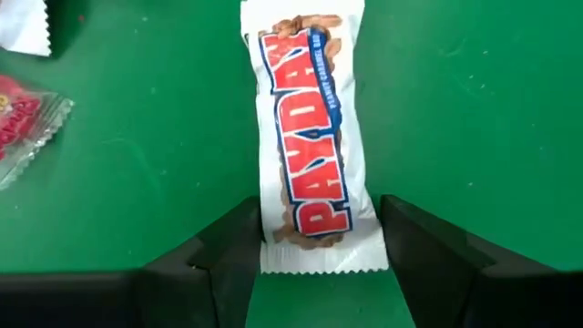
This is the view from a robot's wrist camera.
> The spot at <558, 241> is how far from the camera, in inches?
4 inches
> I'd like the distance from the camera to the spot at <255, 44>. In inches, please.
4 inches
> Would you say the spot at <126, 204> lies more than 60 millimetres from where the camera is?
yes
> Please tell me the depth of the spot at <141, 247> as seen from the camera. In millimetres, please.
109 millimetres
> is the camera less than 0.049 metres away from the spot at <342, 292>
no
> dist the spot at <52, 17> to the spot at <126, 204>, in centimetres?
8 centimetres
